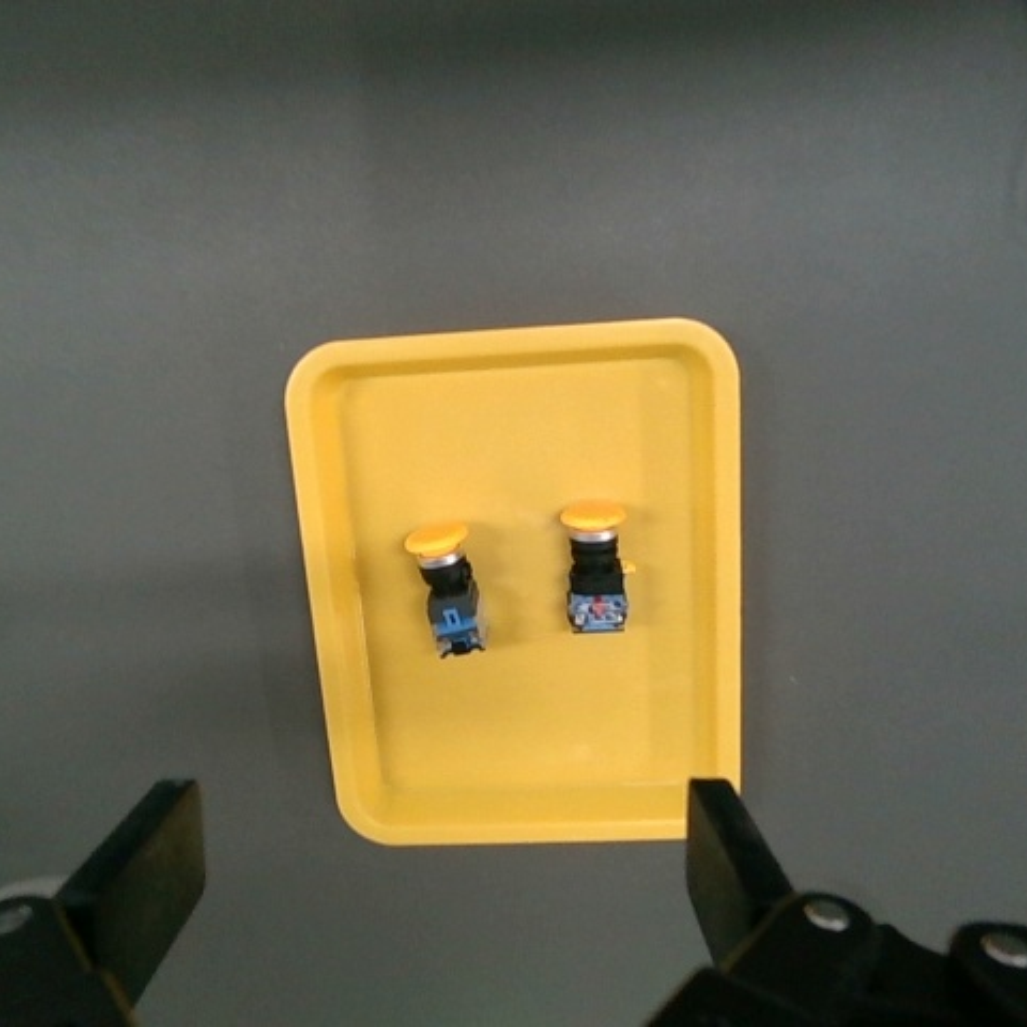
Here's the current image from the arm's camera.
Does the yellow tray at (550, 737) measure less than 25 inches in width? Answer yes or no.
Yes
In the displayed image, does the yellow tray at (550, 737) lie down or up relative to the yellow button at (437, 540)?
Down
